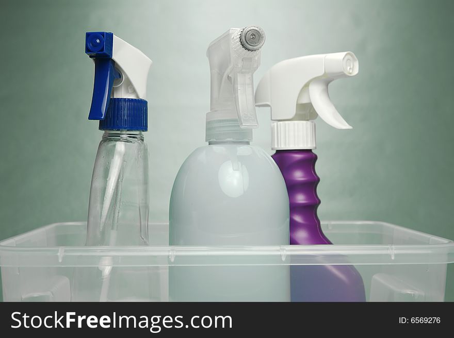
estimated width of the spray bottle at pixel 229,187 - 8.2cm
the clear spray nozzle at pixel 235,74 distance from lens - 54.6cm
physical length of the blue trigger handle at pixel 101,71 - 6.4cm
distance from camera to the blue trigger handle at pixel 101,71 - 54.4cm
